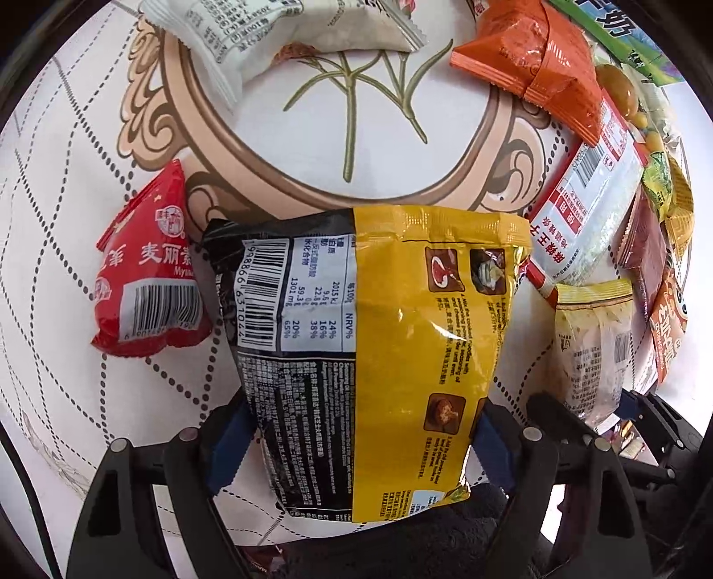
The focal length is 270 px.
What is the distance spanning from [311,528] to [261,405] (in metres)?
0.14

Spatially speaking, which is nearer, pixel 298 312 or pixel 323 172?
pixel 298 312

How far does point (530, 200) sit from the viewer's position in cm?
12.5

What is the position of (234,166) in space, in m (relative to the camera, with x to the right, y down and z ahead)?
(-0.052, -0.057, 0.096)

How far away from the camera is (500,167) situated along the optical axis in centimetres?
11.8

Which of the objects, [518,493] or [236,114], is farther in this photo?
[236,114]

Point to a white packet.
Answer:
(285, 35)

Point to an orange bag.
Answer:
(534, 58)

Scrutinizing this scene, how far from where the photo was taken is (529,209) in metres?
0.13

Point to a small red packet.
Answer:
[147, 285]

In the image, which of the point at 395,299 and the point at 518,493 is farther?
the point at 395,299

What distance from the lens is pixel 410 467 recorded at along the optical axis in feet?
0.29

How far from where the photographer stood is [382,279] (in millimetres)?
80

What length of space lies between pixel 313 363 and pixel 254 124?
0.330 ft

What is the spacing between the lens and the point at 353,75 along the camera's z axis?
0.312 feet

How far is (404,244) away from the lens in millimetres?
84

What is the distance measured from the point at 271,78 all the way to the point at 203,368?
0.14 m

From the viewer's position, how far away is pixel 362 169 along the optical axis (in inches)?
4.20

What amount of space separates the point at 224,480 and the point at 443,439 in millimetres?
75

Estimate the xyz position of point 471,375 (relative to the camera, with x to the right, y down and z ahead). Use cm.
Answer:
(3.7, 2.4, 8.1)
